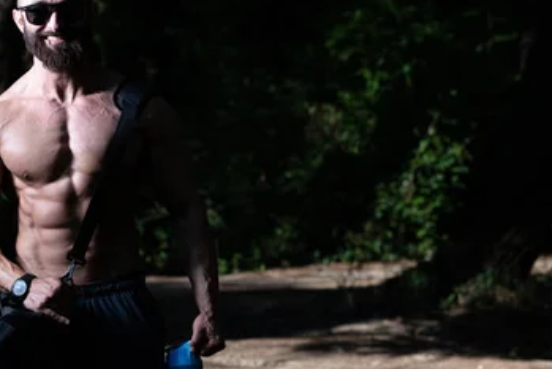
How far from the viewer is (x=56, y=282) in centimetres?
741

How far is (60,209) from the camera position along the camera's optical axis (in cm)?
777

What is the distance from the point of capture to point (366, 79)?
98.5 feet

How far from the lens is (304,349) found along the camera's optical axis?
20.5 metres

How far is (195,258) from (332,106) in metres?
22.8

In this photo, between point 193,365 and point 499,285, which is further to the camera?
point 499,285

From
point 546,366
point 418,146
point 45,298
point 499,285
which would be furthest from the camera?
point 418,146

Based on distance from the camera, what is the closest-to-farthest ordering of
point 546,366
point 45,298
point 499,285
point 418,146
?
1. point 45,298
2. point 546,366
3. point 499,285
4. point 418,146

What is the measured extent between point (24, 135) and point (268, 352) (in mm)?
12659

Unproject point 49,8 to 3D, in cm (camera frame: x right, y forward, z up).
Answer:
(-65, 763, 51)

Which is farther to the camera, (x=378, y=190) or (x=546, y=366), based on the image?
(x=378, y=190)

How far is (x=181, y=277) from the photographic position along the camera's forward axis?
27509 mm

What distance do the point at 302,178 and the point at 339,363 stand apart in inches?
402

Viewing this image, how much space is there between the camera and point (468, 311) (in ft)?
73.9

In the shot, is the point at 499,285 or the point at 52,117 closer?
the point at 52,117

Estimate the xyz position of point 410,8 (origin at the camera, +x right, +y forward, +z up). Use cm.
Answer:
(151, 2985, 197)

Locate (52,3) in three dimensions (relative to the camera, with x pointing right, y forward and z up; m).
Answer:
(-0.64, 7.63, 0.52)

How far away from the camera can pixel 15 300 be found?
24.3 feet

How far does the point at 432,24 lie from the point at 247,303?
6370mm

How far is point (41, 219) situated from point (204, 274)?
0.52 m

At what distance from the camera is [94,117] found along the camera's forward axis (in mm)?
7806

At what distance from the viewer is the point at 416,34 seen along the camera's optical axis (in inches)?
1168

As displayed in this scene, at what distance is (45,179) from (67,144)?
0.12m
